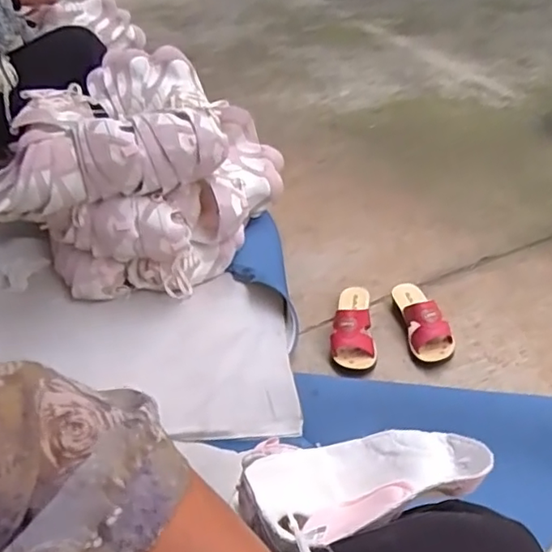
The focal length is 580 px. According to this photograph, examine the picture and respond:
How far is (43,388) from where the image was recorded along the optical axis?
10.34 inches

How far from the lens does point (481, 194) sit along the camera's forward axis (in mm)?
1464

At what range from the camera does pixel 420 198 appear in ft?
4.83

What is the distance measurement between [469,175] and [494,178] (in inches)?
2.57

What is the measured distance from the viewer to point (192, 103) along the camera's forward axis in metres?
1.29

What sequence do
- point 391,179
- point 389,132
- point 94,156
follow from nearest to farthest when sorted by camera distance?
point 94,156, point 391,179, point 389,132

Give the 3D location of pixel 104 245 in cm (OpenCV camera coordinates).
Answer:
(-33.0, -5.5, 121.5)

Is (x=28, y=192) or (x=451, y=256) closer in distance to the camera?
(x=28, y=192)

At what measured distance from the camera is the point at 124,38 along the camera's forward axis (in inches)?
61.55

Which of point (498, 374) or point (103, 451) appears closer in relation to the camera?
point (103, 451)

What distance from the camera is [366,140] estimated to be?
5.864 ft

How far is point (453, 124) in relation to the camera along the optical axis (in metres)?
1.87

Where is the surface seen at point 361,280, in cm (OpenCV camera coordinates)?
(19.8, 1.2, 130.4)

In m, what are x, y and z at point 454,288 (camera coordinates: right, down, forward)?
(0.397, 0.028, 1.242)

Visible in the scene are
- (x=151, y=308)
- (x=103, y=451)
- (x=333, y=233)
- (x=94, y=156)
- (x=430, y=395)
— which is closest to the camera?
(x=103, y=451)

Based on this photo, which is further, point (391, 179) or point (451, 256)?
point (391, 179)

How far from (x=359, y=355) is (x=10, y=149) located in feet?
3.06

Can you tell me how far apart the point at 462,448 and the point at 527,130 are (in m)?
1.55

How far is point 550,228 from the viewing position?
4.476 ft

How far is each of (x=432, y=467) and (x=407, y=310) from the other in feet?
2.15

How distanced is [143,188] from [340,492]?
805mm

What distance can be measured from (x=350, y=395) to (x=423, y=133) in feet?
3.57

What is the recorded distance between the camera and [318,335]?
1179 mm
